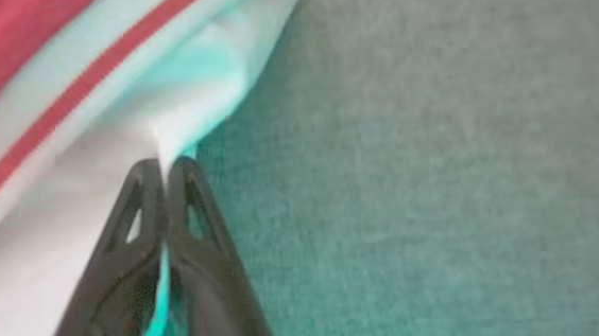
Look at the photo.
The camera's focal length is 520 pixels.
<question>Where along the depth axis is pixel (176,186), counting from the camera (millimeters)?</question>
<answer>Looks like 95 mm.</answer>
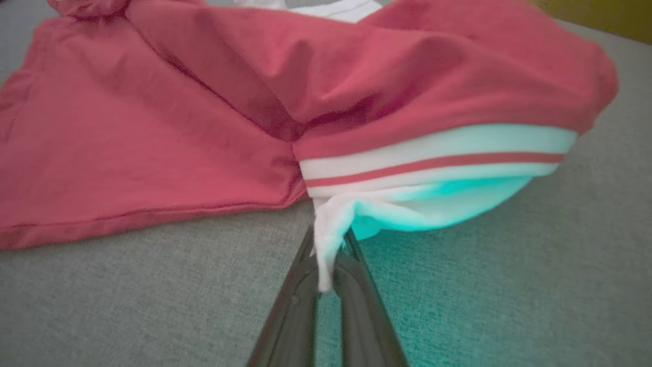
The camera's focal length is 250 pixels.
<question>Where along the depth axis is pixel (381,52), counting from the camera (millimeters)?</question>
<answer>Looks like 93 mm.</answer>
